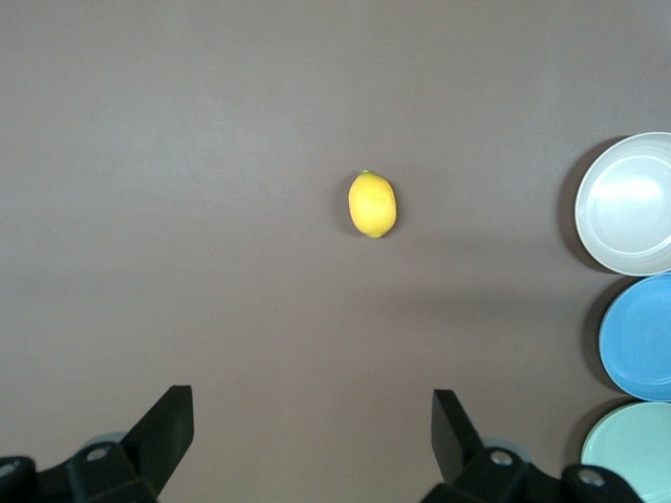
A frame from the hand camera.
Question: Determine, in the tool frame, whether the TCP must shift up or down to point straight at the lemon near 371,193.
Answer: Up.

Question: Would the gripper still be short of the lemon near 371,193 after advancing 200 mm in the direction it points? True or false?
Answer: True.

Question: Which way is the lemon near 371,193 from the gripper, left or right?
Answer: Right.

